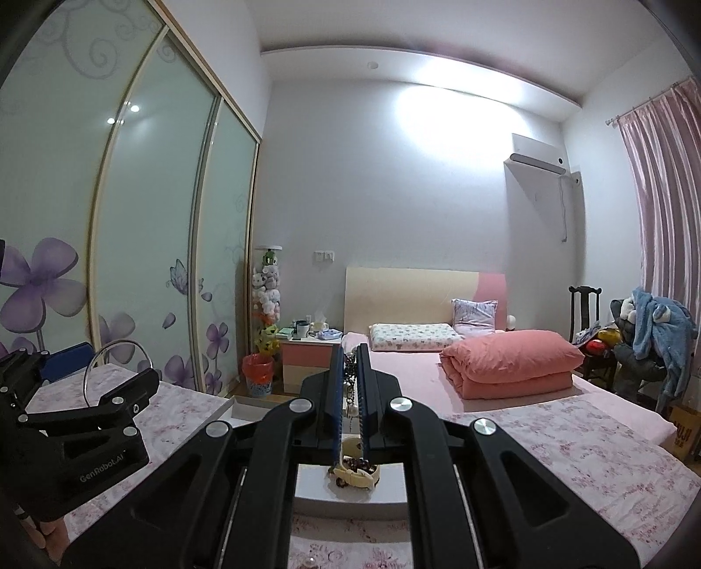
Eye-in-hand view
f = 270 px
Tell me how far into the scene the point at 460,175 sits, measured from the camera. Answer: 225.8 centimetres
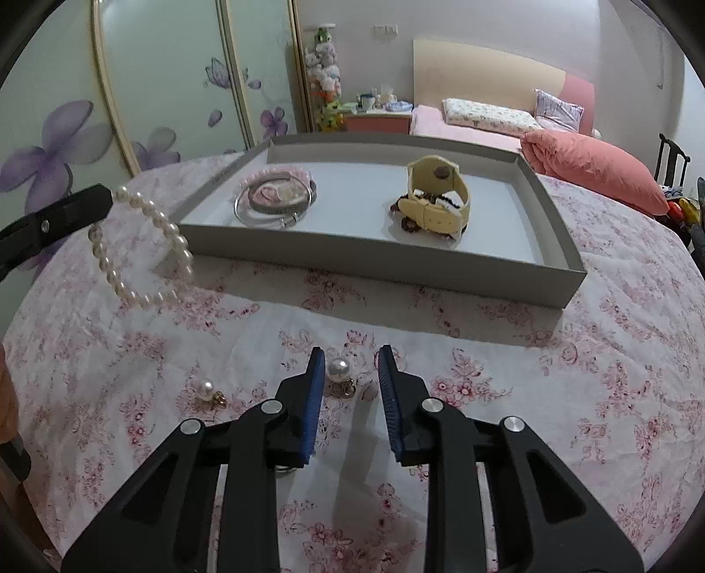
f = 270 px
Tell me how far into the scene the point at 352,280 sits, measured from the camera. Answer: 17.6 centimetres
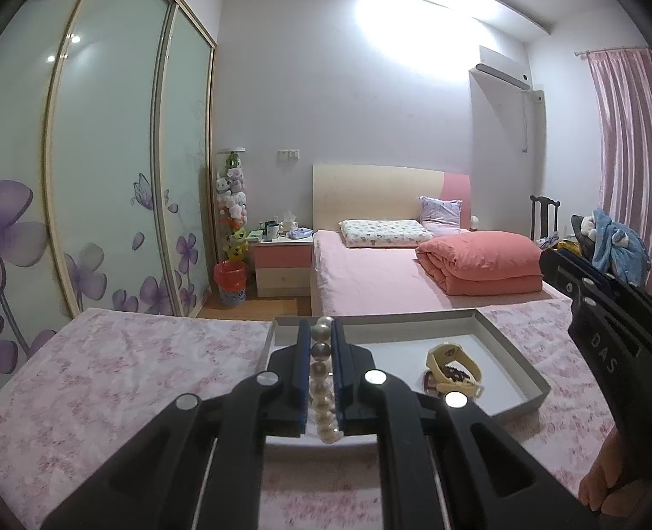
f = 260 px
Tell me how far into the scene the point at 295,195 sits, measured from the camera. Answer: 212.9 centimetres
